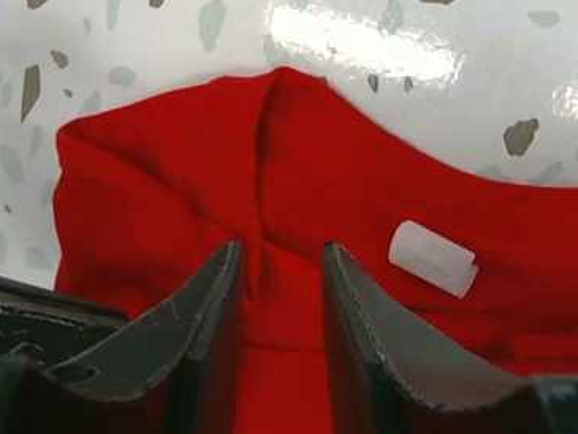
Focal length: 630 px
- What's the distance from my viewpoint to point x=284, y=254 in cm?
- around 21.5 cm
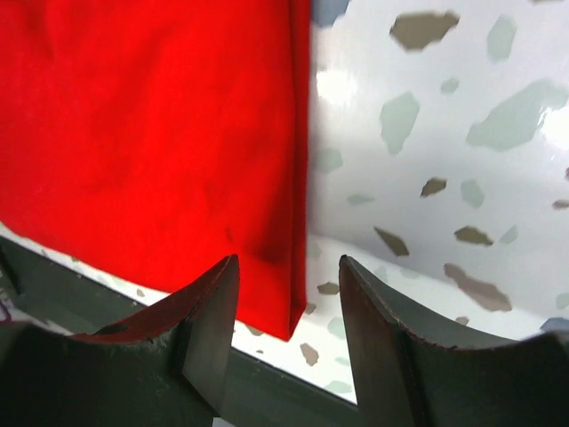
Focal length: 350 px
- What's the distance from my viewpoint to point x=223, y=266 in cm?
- around 12.4 cm
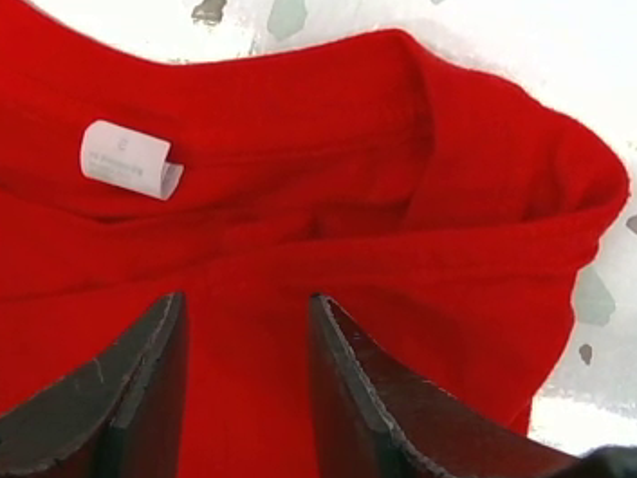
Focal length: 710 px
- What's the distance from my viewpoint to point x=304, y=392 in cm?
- around 18.2 cm
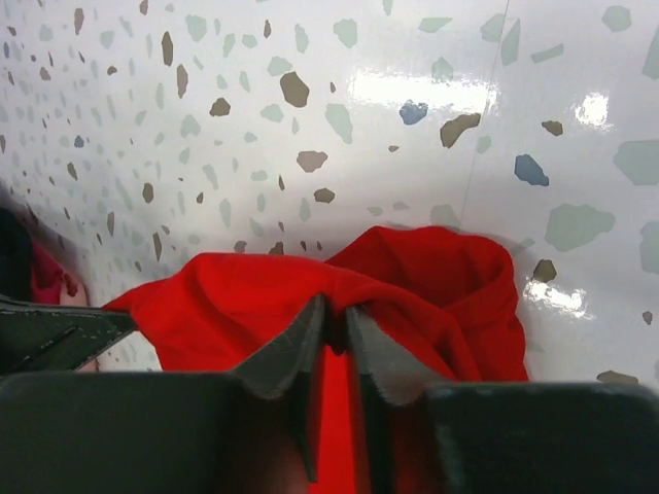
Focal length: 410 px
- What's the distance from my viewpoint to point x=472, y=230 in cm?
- around 18.1 cm
